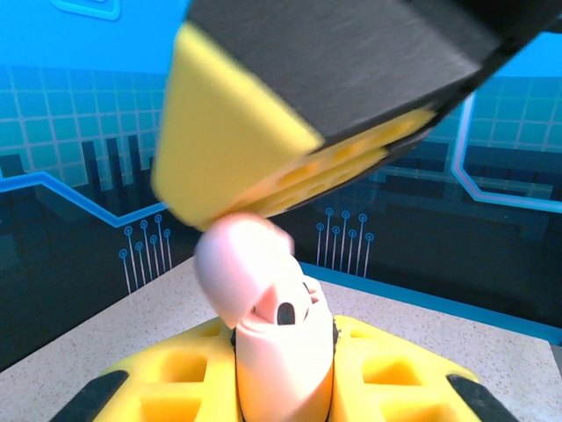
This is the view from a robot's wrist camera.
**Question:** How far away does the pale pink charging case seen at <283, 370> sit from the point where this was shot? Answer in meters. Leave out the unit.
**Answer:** 0.063

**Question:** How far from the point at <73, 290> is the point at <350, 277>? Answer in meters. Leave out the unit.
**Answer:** 0.529

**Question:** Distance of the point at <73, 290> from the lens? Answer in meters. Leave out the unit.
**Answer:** 0.554

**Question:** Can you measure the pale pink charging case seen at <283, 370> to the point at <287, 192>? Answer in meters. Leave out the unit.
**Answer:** 0.039

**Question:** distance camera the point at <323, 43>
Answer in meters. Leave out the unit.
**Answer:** 0.059

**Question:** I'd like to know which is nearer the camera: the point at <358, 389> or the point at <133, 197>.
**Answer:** point at <358, 389>

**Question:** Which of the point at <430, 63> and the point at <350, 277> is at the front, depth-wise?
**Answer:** point at <430, 63>

